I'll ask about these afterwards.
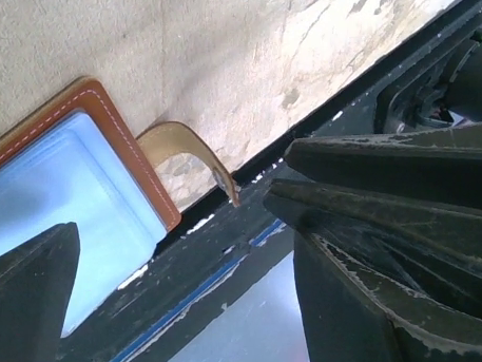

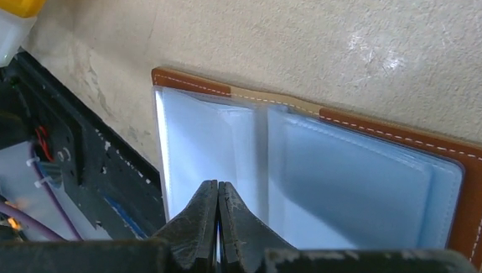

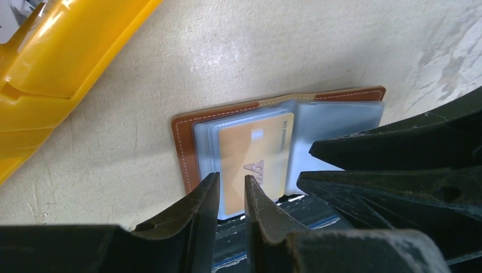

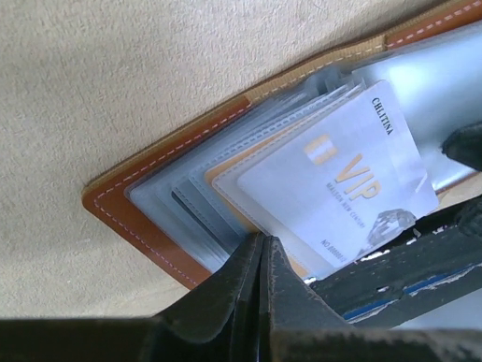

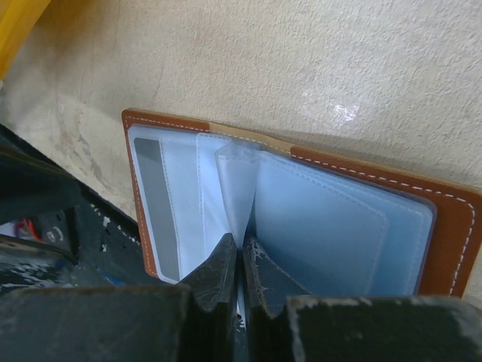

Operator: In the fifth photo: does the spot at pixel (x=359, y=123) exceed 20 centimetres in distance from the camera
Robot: No.
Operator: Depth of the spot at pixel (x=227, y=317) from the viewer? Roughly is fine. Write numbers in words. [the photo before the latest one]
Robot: Eight centimetres.
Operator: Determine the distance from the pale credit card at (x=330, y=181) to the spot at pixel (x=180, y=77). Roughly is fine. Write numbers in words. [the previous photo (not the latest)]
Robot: Six centimetres.
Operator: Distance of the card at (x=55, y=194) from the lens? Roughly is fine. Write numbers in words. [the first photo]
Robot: Fifteen centimetres.
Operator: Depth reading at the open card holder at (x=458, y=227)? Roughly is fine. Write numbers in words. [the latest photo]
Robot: Nine centimetres.
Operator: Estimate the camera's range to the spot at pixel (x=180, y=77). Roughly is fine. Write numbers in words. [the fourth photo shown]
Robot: Eleven centimetres.
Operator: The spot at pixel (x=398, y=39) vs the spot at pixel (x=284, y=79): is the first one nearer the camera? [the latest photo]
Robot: Yes.
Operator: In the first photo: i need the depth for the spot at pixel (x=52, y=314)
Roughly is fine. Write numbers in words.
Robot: Twelve centimetres.
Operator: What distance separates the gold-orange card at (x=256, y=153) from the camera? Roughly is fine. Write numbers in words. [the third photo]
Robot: Eighteen centimetres.
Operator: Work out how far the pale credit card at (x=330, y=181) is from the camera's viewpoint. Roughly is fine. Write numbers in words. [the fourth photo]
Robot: Thirteen centimetres.
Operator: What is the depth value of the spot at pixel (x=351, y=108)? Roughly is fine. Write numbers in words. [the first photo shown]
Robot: Thirty centimetres.
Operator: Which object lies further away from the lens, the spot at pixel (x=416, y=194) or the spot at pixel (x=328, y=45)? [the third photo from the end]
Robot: The spot at pixel (x=328, y=45).
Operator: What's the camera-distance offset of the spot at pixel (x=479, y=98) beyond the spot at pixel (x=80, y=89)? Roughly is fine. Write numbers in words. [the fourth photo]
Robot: Three centimetres.
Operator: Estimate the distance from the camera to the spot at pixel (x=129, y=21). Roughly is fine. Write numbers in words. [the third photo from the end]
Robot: Eight centimetres.
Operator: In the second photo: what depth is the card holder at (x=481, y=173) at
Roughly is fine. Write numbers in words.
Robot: Ten centimetres.
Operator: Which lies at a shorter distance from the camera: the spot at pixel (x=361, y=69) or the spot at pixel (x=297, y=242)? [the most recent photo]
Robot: The spot at pixel (x=361, y=69).
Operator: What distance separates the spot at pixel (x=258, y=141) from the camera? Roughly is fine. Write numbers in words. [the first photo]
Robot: Twenty-five centimetres.
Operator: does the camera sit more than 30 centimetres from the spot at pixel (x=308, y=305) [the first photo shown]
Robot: No.
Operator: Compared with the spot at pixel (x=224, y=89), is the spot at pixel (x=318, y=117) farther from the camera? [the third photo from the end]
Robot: Yes.
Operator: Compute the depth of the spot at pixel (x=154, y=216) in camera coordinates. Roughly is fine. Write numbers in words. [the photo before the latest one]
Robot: Thirteen centimetres.
